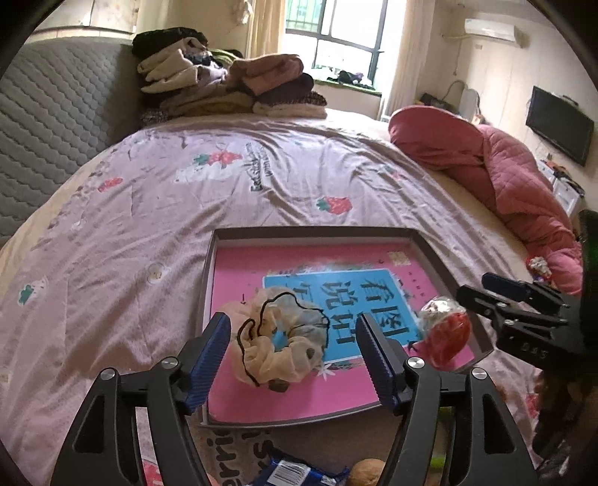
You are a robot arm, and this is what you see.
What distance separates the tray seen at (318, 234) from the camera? Estimated at 310 millimetres.
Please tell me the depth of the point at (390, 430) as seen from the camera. The depth is 148 millimetres.
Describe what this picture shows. A black two-fingered gripper is held over a bed where a shallow box holds a scrunchie and a red wrapped item, with folded clothes, a quilt and a window in the background.
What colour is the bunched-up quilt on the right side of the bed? The quilt is pink.
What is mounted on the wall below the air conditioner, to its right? A flat-screen TV
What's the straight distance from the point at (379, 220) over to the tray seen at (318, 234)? It comes to 147 millimetres.
